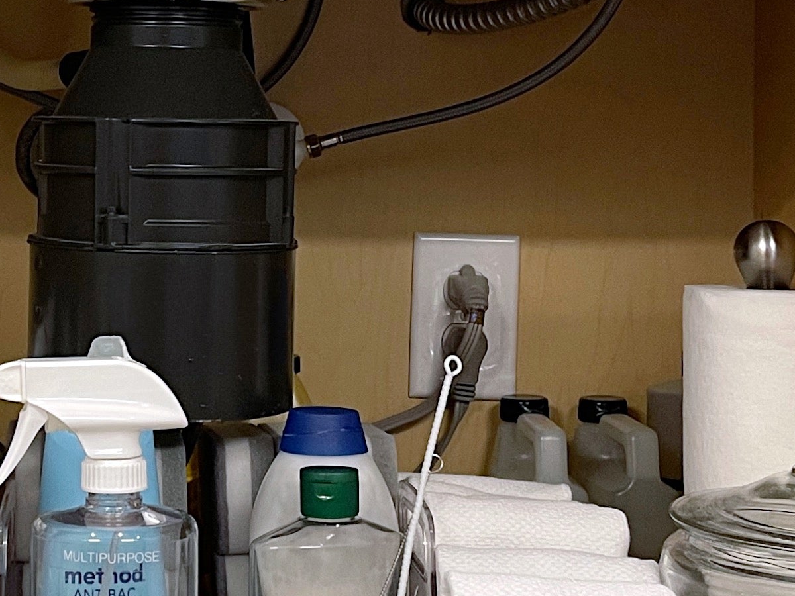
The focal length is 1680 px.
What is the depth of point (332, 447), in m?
0.908
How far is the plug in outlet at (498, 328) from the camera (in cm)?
129.0
